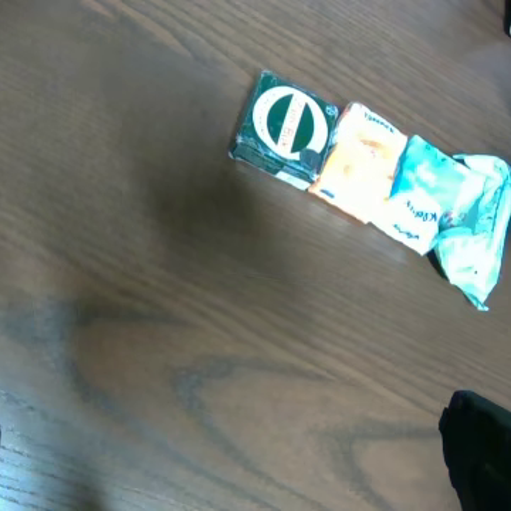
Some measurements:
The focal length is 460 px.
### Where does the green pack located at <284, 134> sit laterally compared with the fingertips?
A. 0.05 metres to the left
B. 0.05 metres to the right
B. 0.05 metres to the right

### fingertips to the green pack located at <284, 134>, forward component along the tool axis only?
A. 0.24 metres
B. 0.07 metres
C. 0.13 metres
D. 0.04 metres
A. 0.24 metres

